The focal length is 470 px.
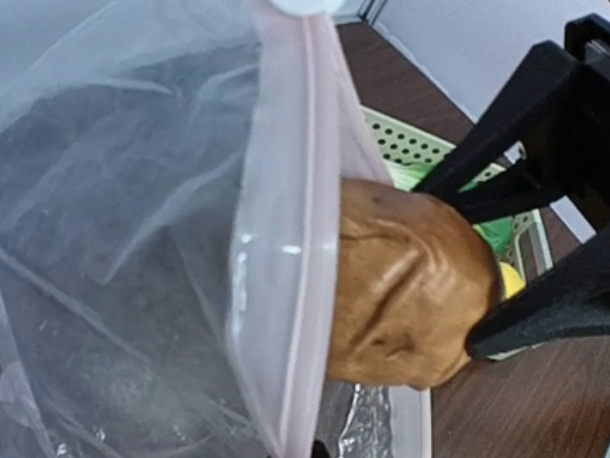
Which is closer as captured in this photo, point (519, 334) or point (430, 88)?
point (519, 334)

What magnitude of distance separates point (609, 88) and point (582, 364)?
0.51 metres

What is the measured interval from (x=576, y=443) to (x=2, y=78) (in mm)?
737

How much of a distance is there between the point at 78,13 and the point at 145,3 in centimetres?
7.3

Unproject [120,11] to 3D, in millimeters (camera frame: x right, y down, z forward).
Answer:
(-194, -228, 439)

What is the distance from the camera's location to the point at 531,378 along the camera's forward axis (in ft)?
1.54

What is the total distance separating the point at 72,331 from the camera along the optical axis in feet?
0.96

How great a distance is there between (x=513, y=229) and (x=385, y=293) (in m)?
0.46

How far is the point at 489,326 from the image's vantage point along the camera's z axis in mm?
114

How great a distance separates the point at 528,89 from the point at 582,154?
1.59 inches

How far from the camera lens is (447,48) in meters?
0.74

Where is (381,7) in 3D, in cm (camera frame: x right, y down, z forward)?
(13.8, -39.4, 77.9)

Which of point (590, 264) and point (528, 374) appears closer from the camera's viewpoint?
point (590, 264)

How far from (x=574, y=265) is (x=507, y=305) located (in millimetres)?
20

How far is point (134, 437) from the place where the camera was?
0.889 feet

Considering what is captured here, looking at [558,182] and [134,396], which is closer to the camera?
[558,182]

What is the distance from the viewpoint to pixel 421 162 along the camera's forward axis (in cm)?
51.2

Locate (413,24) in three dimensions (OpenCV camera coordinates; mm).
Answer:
(190, -354, 760)

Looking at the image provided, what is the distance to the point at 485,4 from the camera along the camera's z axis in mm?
660

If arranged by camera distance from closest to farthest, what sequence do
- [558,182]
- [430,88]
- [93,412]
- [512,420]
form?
[558,182] → [93,412] → [512,420] → [430,88]

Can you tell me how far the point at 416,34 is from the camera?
2.509ft

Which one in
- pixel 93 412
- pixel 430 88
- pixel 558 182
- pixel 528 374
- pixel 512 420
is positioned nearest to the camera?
pixel 558 182

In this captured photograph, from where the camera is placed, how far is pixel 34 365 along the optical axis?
0.894 feet
